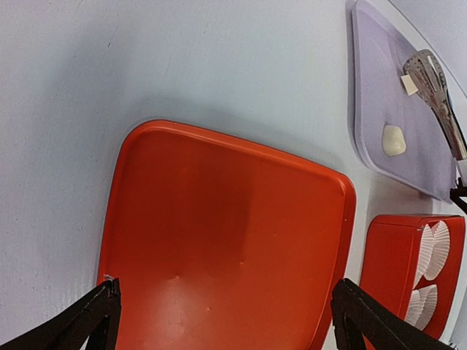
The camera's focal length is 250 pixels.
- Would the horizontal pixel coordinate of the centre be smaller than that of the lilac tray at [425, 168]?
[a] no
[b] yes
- b
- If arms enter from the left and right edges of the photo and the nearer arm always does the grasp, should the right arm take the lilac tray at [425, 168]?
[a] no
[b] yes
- b
